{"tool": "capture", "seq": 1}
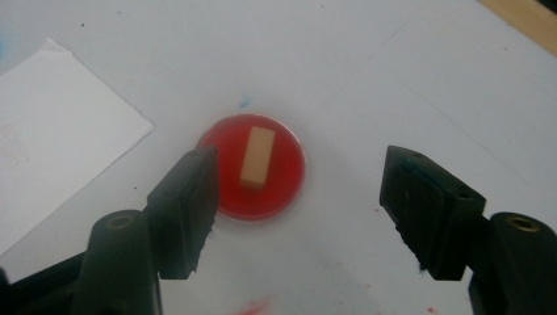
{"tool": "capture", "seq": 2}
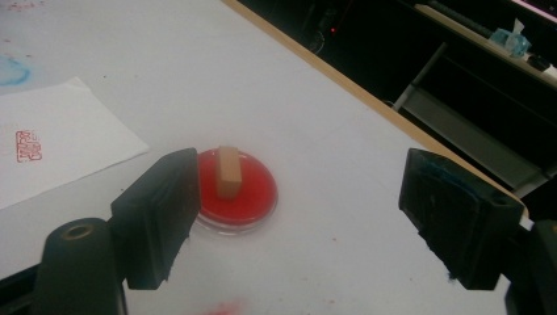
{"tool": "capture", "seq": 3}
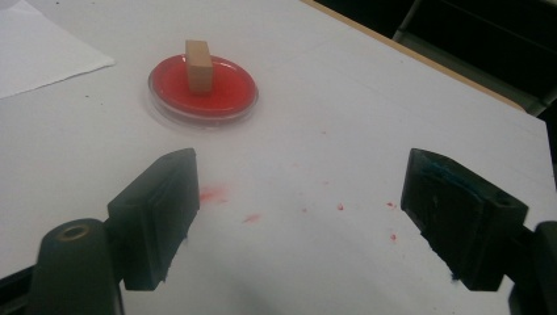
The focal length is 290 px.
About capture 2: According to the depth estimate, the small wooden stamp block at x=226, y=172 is 0.20 metres from the camera.
